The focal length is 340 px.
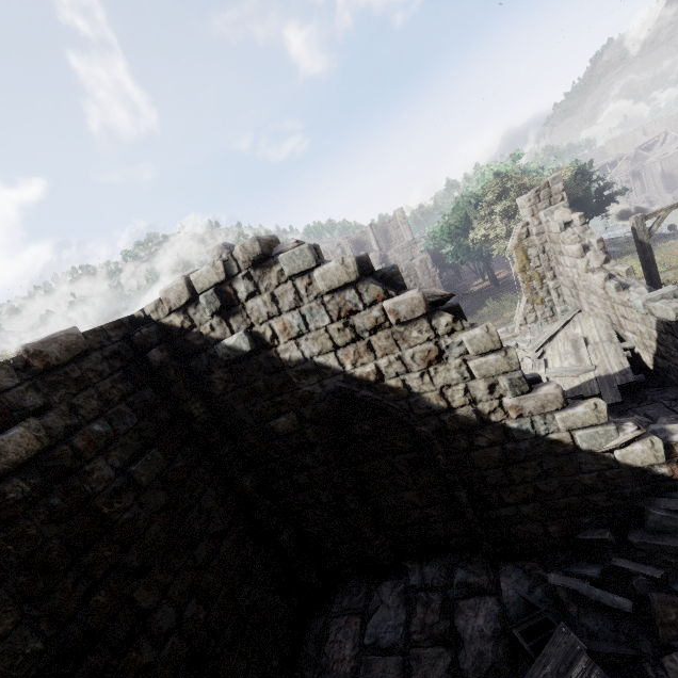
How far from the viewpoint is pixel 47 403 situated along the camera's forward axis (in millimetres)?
4293

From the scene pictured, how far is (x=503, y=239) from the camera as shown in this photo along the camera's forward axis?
24074 mm

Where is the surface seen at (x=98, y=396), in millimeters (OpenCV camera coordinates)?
(-3466, 820, 4922)

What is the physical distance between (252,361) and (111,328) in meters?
2.30

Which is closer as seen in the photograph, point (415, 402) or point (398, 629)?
point (415, 402)

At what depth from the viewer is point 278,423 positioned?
617cm

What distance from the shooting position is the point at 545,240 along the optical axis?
12677 millimetres

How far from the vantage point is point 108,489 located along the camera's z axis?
15.0 feet

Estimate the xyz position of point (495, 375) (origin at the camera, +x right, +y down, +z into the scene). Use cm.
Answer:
(239, 56, 522)

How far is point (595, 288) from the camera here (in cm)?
1043

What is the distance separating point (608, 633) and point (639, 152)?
88.0 meters

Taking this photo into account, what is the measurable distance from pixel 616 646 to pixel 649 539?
1.54 m

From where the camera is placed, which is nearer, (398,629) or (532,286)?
(398,629)

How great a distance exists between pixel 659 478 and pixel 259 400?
253 inches

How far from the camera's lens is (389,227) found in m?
53.2

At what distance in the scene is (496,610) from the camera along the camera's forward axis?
5542 mm

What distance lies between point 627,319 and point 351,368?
8.58 m

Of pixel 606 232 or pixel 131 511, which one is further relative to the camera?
pixel 606 232

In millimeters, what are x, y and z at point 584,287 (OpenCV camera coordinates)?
(7997, -1689, 11094)

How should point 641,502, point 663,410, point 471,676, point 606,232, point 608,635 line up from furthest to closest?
point 606,232
point 663,410
point 641,502
point 471,676
point 608,635

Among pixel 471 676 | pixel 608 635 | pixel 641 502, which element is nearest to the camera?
pixel 608 635

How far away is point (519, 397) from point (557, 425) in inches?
30.4

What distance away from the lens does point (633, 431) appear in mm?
5022
